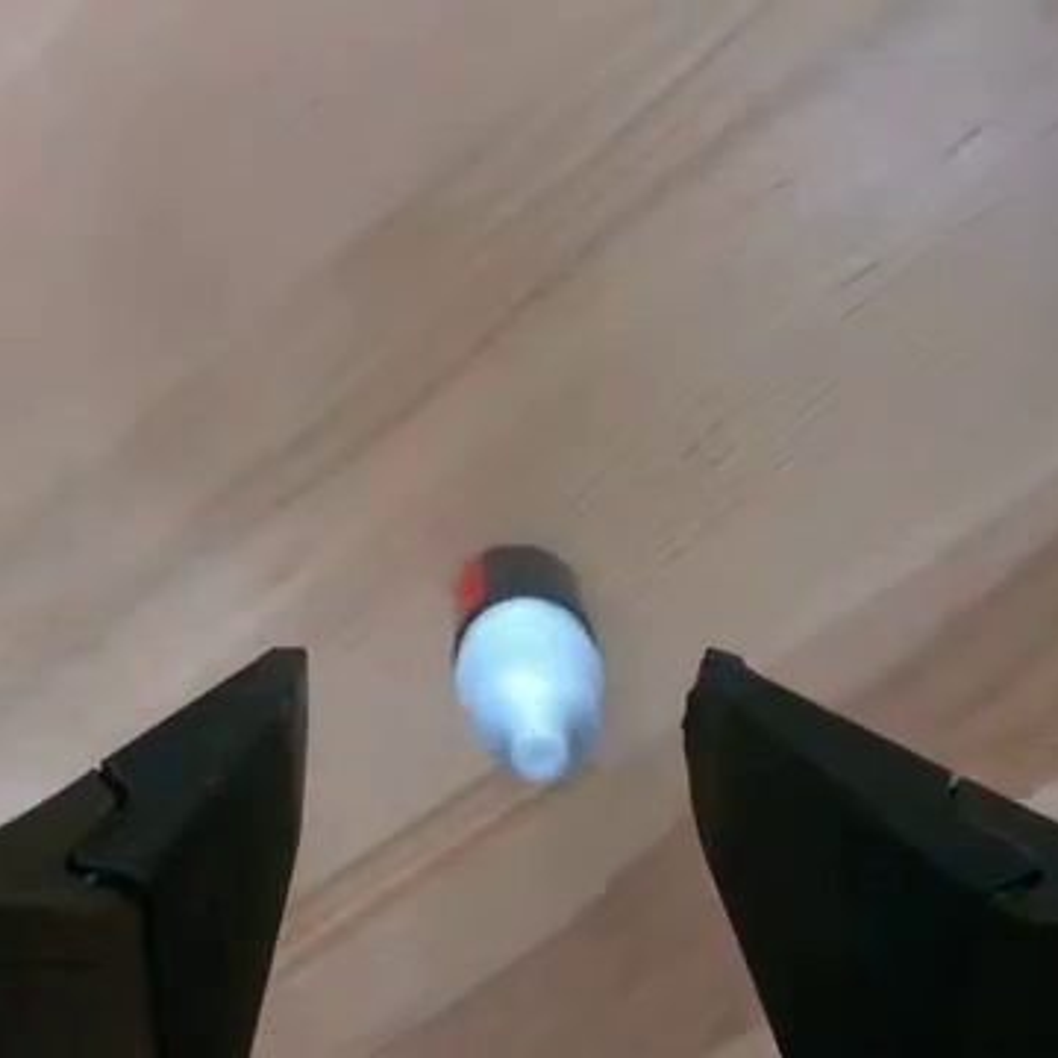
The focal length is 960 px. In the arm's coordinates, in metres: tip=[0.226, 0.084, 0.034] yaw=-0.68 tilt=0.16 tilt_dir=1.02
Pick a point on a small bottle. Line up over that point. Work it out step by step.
Small bottle: pixel (530, 674)
Spot straight below the gripper: (512, 704)
Offset right in the image ≈ 0.002 m
Offset up in the image ≈ 0.003 m
Image right, in the arm's axes = (cos(yaw), sin(yaw)) = (cos(-0.68), sin(-0.68)) = (0.778, -0.629)
Image up, in the arm's axes = (-sin(yaw), cos(yaw)) = (0.629, 0.778)
Move = offset right × image right + offset up × image up = 0.002 × (0.778, -0.629) + 0.003 × (0.629, 0.778) = (0.003, 0.001) m
Target = tip + move = (0.226, 0.084) + (0.003, 0.001) = (0.229, 0.085) m
Length of the move = √(0.003² + 0.001²) = 0.003 m
Lined up before the move (within 0.02 m)? 0.003 < 0.02, so yes
